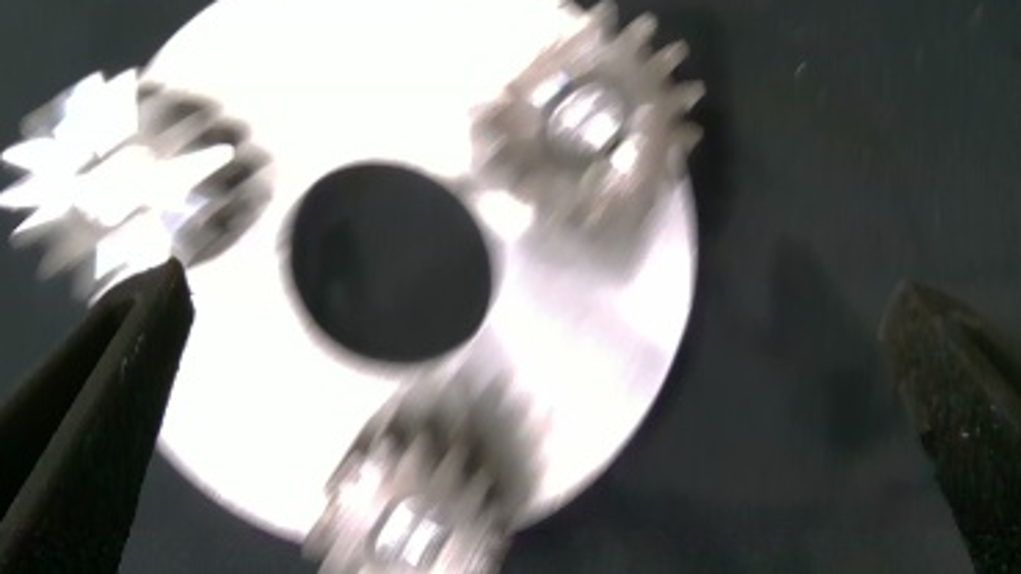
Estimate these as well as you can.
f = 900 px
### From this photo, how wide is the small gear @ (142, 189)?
4.3 centimetres

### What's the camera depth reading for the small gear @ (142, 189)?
16.9 centimetres

